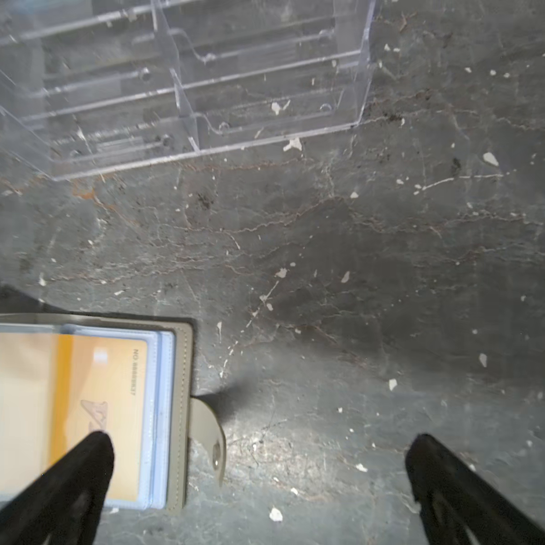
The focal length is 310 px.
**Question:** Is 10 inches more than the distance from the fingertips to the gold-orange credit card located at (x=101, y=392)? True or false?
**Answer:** true

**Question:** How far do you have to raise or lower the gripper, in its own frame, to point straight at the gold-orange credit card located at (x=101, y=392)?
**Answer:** 2.1 inches down

